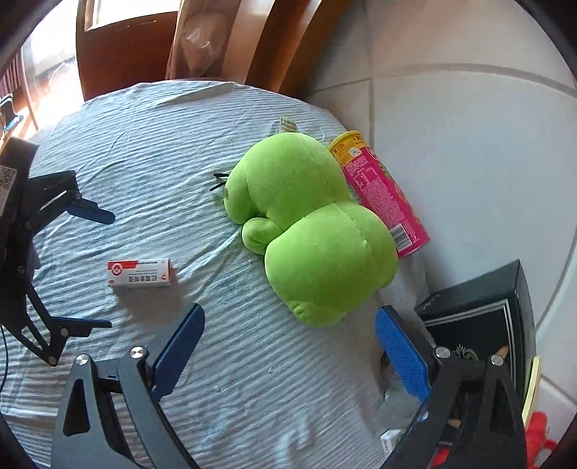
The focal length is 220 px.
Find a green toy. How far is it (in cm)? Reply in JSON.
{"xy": [327, 249], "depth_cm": 18.1}
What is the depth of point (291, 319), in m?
0.241
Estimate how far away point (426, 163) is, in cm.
31.3
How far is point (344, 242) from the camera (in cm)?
18.2
